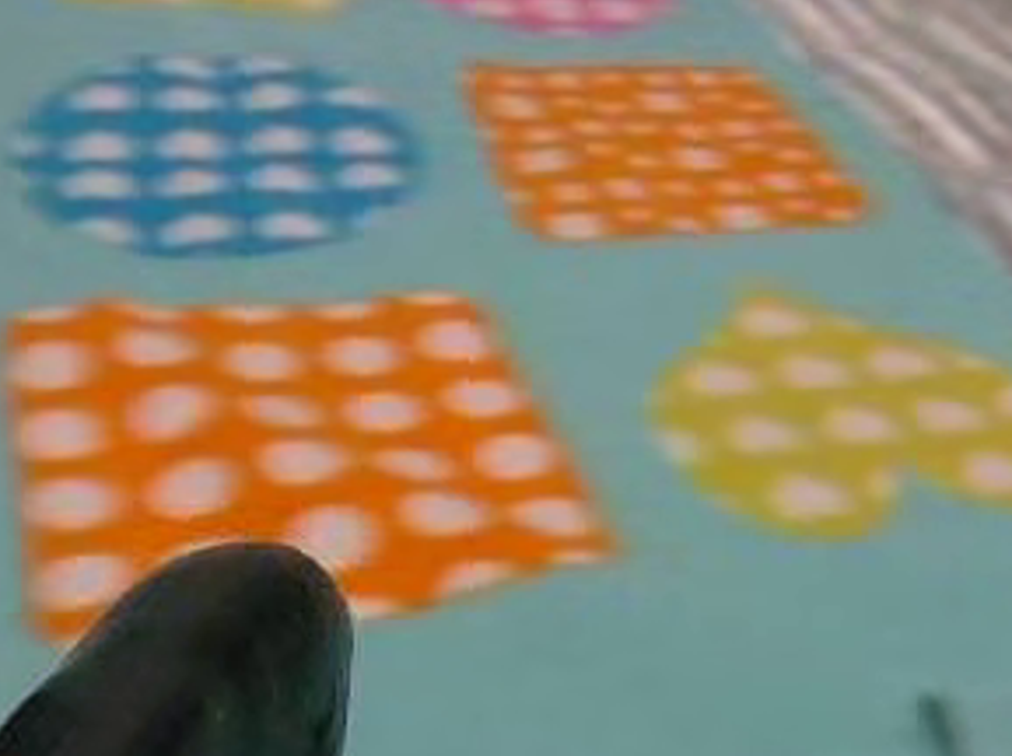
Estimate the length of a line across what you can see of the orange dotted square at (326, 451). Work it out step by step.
Real span ≈ 13.6 cm
Endpoints: (23, 475), (554, 434)
Span in pixels = √((554 - 23)² + (475 - 434)²) = 533 px
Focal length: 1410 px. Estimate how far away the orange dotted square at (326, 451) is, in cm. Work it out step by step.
Depth = focal length × real span / span in pixels = 1410 × 13.6 / 533 = 36.0 cm
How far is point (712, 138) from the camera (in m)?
0.564
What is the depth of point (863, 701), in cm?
33.3
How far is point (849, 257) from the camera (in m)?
0.504
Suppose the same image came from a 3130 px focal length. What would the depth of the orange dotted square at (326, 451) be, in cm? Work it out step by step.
Depth = focal length × real span / span in pixels = 3130 × 13.6 / 533 = 79.9 cm
